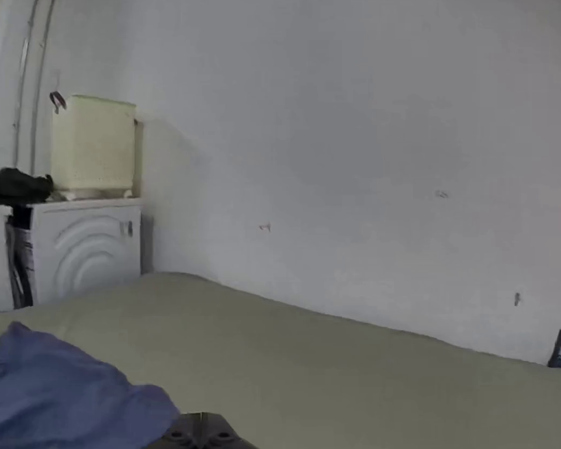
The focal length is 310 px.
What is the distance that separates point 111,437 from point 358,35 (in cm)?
137.0

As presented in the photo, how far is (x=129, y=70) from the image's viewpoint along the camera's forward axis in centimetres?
151.4

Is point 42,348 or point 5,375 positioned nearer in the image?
point 5,375

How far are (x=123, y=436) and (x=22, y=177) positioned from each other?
1.06m

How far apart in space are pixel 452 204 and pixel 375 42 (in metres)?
0.62

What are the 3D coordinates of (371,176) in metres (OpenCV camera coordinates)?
(0.318, -0.171, 1.055)

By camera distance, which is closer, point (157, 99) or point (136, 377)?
point (136, 377)

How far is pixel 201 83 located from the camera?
1321 millimetres

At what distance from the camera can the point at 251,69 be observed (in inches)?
47.83

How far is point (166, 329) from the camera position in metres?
0.75

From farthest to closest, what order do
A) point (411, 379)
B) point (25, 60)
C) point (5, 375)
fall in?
point (25, 60), point (411, 379), point (5, 375)

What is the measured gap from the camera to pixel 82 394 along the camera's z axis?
1.319ft

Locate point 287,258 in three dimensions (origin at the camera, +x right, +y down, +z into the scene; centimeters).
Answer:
(2.8, 13.0, 118.8)

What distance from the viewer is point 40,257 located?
860 millimetres

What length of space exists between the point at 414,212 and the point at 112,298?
3.491 feet

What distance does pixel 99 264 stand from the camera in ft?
3.69

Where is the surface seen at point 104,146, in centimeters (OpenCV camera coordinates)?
(-79.1, -39.6, 124.7)

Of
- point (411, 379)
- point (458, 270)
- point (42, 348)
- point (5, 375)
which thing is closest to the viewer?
point (5, 375)

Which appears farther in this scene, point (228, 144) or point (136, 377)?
point (228, 144)

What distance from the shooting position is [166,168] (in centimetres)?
142.7

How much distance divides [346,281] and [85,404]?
91.6 centimetres

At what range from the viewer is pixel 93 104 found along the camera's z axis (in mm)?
1170

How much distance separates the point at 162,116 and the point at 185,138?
208mm
